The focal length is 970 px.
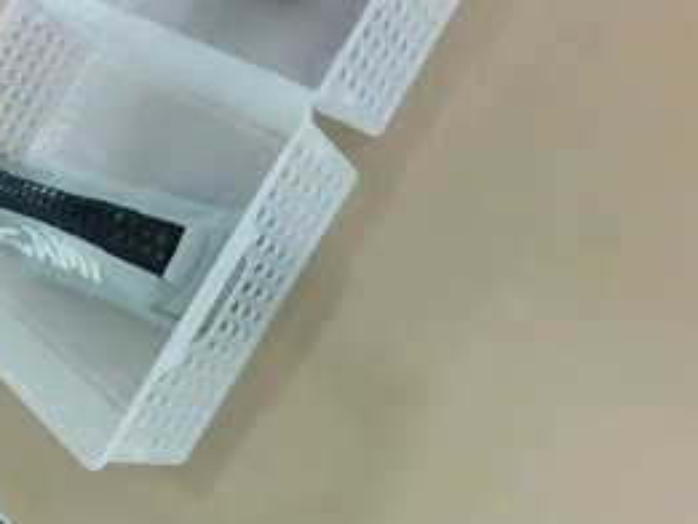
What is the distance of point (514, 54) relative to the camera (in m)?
0.511

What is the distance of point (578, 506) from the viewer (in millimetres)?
423

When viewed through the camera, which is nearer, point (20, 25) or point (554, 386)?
point (554, 386)

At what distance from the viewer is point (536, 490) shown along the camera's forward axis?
1.426 ft

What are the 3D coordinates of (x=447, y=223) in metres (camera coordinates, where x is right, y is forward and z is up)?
(0.051, 0.501, 0.020)

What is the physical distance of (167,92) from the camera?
627mm

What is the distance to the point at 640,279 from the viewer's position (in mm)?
442

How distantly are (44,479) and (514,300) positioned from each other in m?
0.315

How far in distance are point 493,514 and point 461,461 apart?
3.1 cm

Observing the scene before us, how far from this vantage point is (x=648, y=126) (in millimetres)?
461

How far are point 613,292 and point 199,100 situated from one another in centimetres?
29.7

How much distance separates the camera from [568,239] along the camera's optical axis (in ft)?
1.527

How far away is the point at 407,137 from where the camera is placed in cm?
52.7

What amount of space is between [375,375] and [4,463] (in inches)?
10.68

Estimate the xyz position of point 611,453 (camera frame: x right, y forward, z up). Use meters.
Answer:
(0.120, 0.424, -0.084)

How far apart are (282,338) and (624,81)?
227 mm

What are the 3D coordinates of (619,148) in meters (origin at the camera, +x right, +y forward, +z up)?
(0.134, 0.467, 0.056)

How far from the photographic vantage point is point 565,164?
18.79 inches

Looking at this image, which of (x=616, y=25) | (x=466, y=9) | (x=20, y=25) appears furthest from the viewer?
(x=20, y=25)

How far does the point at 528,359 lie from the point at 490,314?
0.031 meters

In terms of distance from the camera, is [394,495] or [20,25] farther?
[20,25]

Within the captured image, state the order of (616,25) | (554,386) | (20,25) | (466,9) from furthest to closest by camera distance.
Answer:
(20,25) → (466,9) → (616,25) → (554,386)

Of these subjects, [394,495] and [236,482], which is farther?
[236,482]
